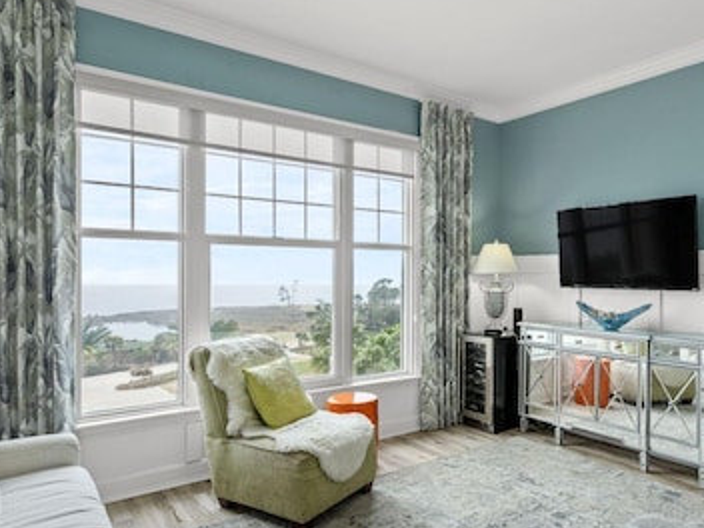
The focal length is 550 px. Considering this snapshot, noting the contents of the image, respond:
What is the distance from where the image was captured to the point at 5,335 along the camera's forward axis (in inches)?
116

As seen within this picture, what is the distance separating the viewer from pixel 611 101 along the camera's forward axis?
4.07 metres

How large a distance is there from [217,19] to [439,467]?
3.16 meters

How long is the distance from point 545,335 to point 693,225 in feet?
4.30

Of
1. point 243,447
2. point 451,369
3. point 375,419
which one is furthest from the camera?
point 451,369

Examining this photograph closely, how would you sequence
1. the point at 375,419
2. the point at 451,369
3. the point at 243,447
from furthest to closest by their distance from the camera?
1. the point at 451,369
2. the point at 375,419
3. the point at 243,447

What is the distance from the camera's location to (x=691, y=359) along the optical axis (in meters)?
3.16

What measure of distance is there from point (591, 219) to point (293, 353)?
97.6 inches

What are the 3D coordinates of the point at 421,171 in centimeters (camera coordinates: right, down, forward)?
(59, -76, 447)

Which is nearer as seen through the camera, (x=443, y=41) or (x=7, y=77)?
(x=7, y=77)

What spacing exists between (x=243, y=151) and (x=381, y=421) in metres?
2.26

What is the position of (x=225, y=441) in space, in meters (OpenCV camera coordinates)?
(-0.66, 0.95, 3.04)

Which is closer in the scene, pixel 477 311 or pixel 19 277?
pixel 19 277

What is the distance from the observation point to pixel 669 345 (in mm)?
3246

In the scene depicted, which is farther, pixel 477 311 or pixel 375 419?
pixel 477 311

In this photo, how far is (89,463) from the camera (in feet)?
10.7

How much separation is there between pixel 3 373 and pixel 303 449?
1538 mm

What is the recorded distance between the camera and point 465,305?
4.65 meters

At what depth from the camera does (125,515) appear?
10.1 ft

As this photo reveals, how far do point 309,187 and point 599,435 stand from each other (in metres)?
2.76

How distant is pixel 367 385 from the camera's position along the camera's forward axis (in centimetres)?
422

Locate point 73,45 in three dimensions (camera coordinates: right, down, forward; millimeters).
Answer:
(-1458, -1166, 3135)

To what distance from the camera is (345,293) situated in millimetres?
4217
